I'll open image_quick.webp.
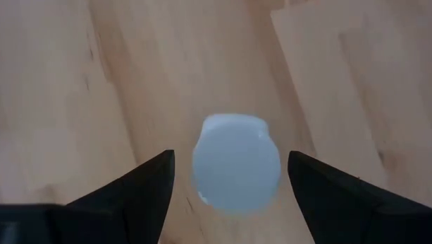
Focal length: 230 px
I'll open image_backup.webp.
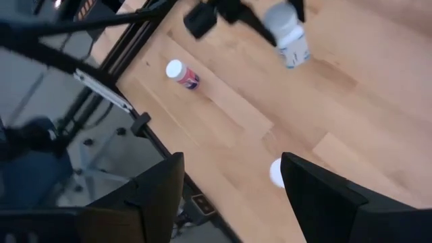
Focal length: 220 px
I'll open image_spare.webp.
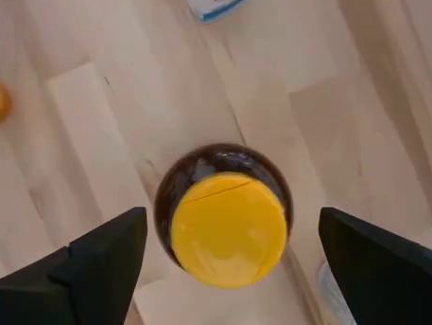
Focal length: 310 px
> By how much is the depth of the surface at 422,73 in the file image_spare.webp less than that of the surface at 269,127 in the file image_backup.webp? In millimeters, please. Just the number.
148
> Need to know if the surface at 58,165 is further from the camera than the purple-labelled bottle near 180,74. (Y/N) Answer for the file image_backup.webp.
Y
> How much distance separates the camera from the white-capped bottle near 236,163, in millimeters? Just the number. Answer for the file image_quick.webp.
99
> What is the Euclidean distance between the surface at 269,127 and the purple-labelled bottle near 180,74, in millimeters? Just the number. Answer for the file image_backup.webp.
200
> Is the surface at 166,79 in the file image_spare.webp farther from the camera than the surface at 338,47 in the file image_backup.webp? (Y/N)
N
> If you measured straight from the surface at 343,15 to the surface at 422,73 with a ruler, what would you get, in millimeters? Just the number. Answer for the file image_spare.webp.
83
